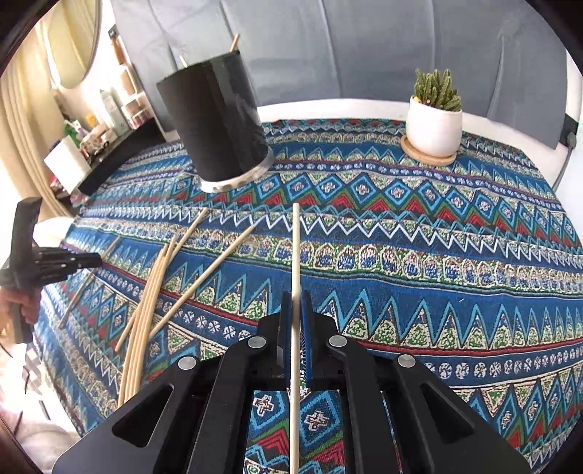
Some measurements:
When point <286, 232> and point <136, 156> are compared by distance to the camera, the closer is point <286, 232>.
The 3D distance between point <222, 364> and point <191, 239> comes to 190mm.
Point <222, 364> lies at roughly 66mm from the camera.
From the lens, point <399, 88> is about 333mm away.
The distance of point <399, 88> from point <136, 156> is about 704mm.
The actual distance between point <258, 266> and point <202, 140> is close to 158mm.
